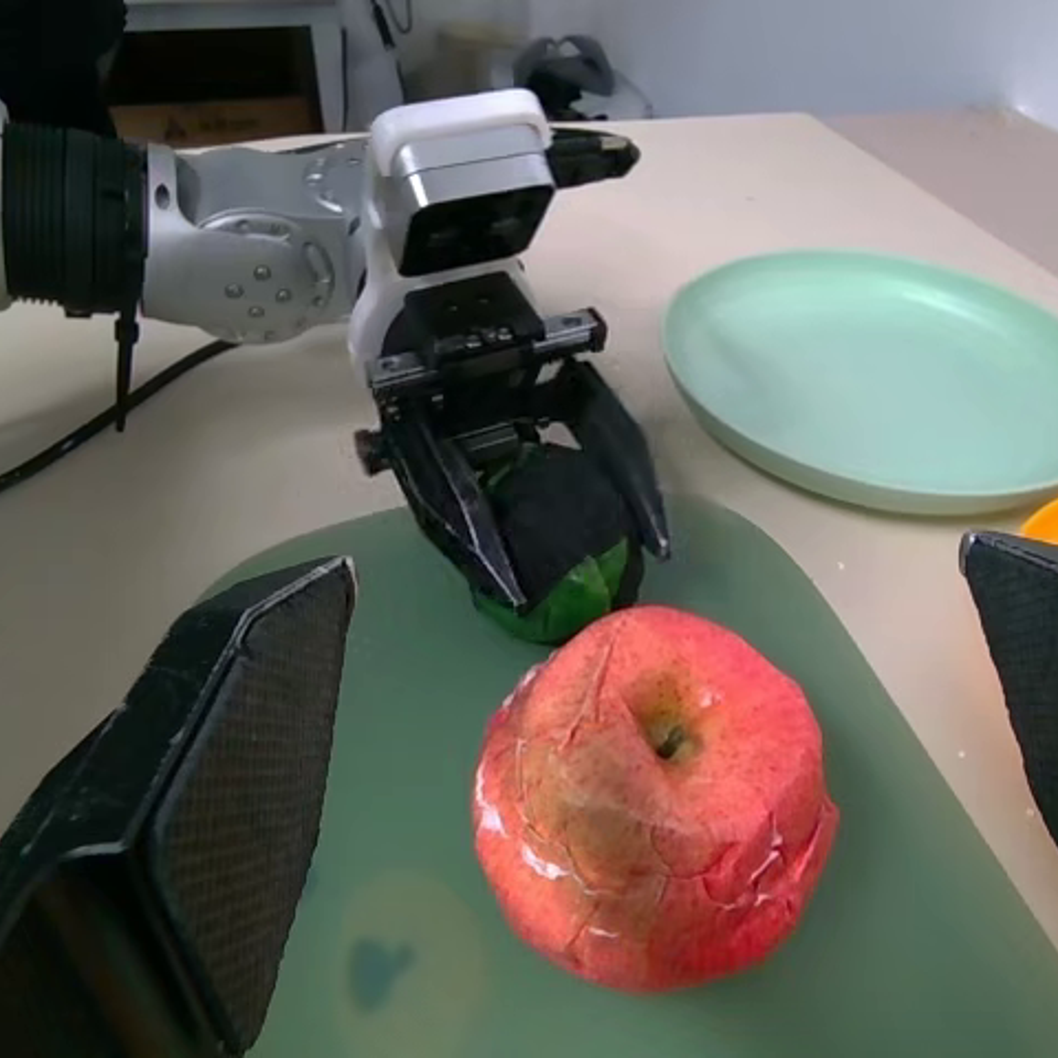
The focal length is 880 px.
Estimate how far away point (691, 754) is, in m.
0.179
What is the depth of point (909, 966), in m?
0.201
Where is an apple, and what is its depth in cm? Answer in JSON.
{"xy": [655, 816], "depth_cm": 16.4}
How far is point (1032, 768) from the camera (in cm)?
8.9
